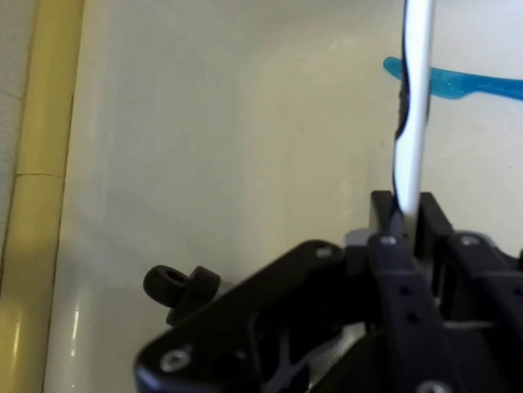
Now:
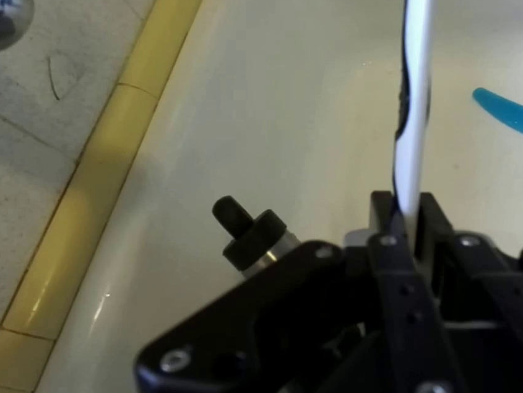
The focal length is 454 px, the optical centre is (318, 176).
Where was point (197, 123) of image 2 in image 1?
[111, 187]
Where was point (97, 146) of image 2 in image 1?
[15, 248]
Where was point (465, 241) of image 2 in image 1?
on the gripper
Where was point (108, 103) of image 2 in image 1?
[12, 199]
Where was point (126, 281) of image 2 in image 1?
[86, 366]
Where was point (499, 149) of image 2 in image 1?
hidden
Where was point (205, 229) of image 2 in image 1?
hidden
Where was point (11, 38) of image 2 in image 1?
out of view
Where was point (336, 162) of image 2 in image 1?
[270, 164]
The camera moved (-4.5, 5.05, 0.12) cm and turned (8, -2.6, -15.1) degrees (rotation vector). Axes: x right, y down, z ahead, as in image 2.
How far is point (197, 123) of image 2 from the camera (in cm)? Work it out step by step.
In image 1: (111, 187)
Lens distortion: small
Corrected for the turn = (111, 187) rotated by (-8, 2.6, 15.1) degrees = (130, 198)
Disparity in y = 198 − 123 = 75 px
Pixels from centre = 198 − 176 = 22 px
Depth = (focal length × move down − pixels from centre × move ahead) ÷ disparity = (454 × 5.05 − 22 × 0.12) ÷ 75 = (2292.7 − 2.64) ÷ 75 = 2290.06 ÷ 75 = 30.5 cm
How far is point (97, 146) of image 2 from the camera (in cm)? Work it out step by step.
In image 1: (15, 248)
Lens distortion: small
Corrected for the turn = (15, 248) rotated by (-8, 2.6, 15.1) degrees = (22, 232)
Disparity in y = 232 − 146 = 86 px
Pixels from centre = 232 − 176 = 56 px
Depth = (focal length × move down − pixels from centre × move ahead) ÷ disparity = (454 × 5.05 − 56 × 0.12) ÷ 86 = (2292.7 − 6.72) ÷ 86 = 2285.98 ÷ 86 = 26.6 cm
